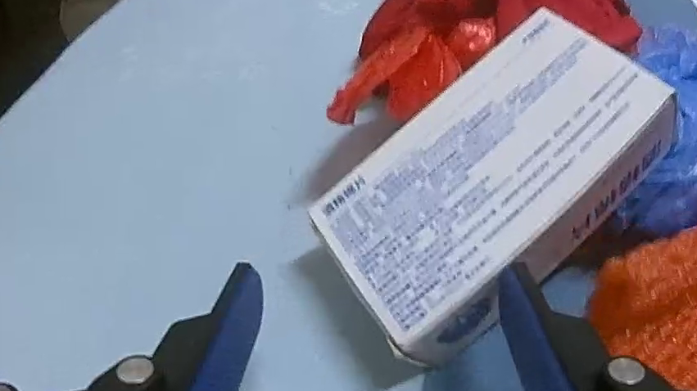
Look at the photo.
For the box, the width is 2.4 inches.
